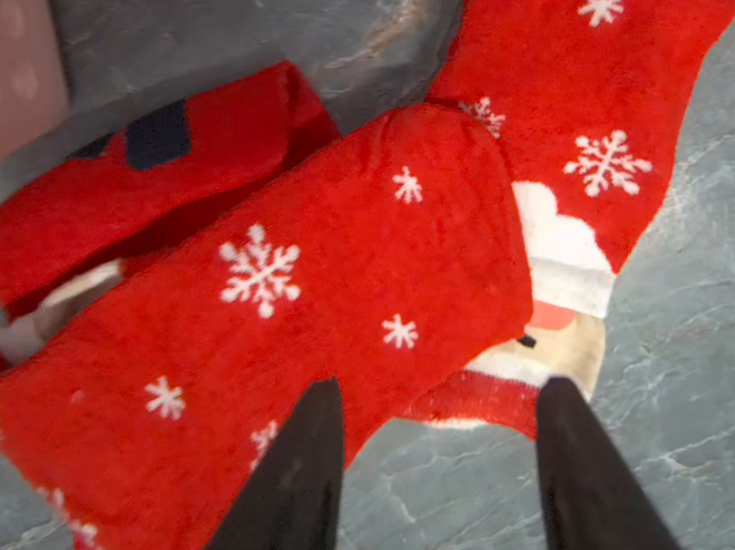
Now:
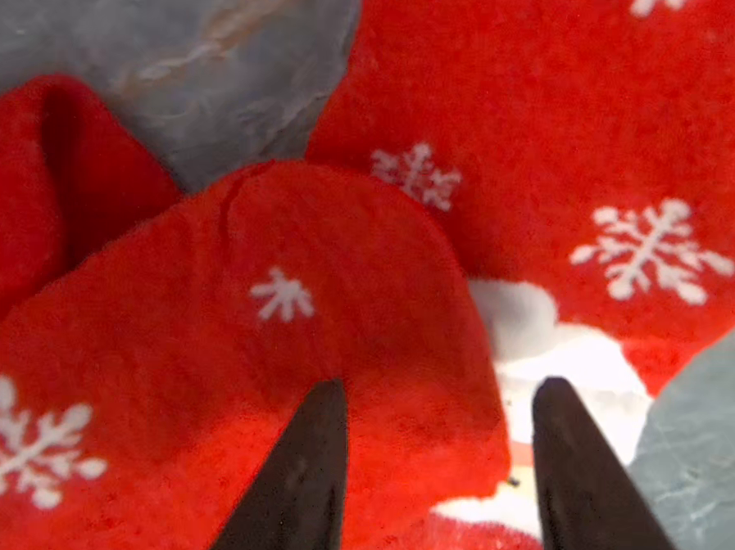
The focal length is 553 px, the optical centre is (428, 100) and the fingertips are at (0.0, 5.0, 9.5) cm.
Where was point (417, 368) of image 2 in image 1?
[482, 235]
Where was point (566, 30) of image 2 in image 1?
[559, 35]
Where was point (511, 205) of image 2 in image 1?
[532, 135]
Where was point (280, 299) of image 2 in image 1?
[407, 187]
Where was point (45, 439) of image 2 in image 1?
[275, 264]
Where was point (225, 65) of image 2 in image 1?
[373, 61]
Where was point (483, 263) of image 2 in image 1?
[517, 171]
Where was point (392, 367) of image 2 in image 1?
[467, 234]
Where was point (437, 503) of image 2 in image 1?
[486, 347]
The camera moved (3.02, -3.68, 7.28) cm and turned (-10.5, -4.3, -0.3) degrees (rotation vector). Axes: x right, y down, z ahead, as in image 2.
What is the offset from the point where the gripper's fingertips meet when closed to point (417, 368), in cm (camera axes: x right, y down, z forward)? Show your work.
Match in image 1: (482, 235)
Lens distortion: small
Without the rotation = (482, 235) rotated by (10.5, 4.3, 0.3) degrees = (522, 132)
Disparity in y = 132 - 368 = -236 px
Pixels from centre = 132 - 100 = 32 px
Depth = (focal length * move down - pixels from centre * move ahead) / disparity = (553 * (-3.68) - 32 * 7.28) / (-236) = (-2035.04 - 232.96) / (-236) = -2268 / (-236) = 9.6 cm
Right of the camera ≈ -0.2 cm
Down from the camera ≈ 4.4 cm
From the fingertips = (right, down, depth) - fingertips = (-0.2, 4.4, 9.6) - (0.0, 5.0, 9.5) = (-0.2, -0.6, 0.1) cm
Between the fingers? yes
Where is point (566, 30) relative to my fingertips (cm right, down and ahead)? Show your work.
Match in image 1: (559, 35)
Lens distortion: small
Without the rotation = (559, 35) rotated by (10.5, 4.3, 0.3) degrees = (611, -73)
Disparity in y = -73 - 30 = -103 px
Pixels from centre = -73 - 100 = -173 px
Depth = (focal length * move down - pixels from centre * move ahead) / disparity = (553 * (-3.68) - (-173) * 7.28) / (-103) = (-2035.04 - (-1259.44)) / (-103) = -775.6 / (-103) = 7.5 cm
Right of the camera = (x - centre x) * depth / focal length = (566 - 428) * 7.5 / 553 = 1.9 cm
Down from the camera = (y - centre y) * depth / focal length = (30 - 100) * 7.5 / 553 = -0.9 cm
From the fingertips = (right, down, depth) - fingertips = (1.9, -0.9, 7.5) - (0.0, 5.0, 9.5) = (1.9, -5.9, -2.0) cm
Between the fingers? no
